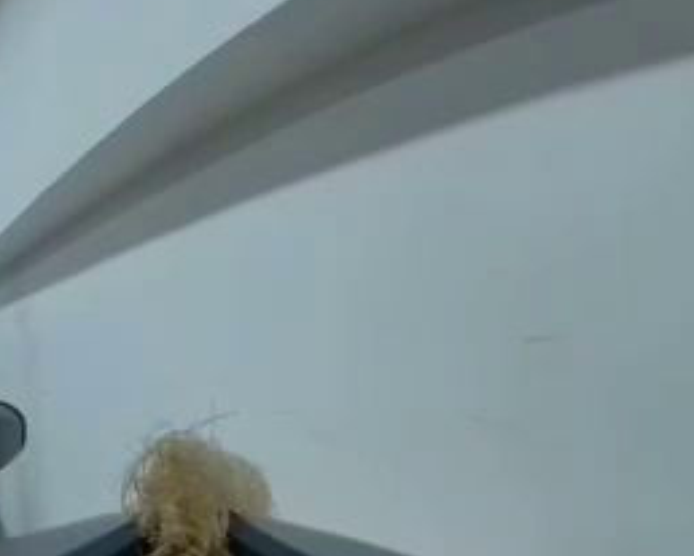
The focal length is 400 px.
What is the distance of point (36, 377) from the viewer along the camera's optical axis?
1036 mm

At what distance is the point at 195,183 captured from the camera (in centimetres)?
71.7

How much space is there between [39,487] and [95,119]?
1273 millimetres

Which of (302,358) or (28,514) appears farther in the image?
(28,514)

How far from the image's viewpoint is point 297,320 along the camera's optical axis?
604 millimetres

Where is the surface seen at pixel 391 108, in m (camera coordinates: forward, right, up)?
(0.553, 0.067, 0.224)

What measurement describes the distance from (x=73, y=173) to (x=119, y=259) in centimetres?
22.4

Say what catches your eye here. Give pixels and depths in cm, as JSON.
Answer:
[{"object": "straw-coloured scrubber tuft", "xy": [186, 551], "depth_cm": 8.2}]

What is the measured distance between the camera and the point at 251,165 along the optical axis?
657mm

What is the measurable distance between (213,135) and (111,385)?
62.0cm

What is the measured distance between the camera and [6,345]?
1.18 metres

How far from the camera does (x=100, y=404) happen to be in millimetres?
840

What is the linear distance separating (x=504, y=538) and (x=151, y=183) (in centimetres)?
85.3

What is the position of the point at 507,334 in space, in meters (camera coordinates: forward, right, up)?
(0.478, 0.182, -0.061)

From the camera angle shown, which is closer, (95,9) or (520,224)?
(520,224)

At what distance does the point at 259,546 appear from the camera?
0.268 feet

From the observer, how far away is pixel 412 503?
504 mm

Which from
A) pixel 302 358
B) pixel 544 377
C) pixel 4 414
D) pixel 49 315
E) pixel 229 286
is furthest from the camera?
pixel 49 315
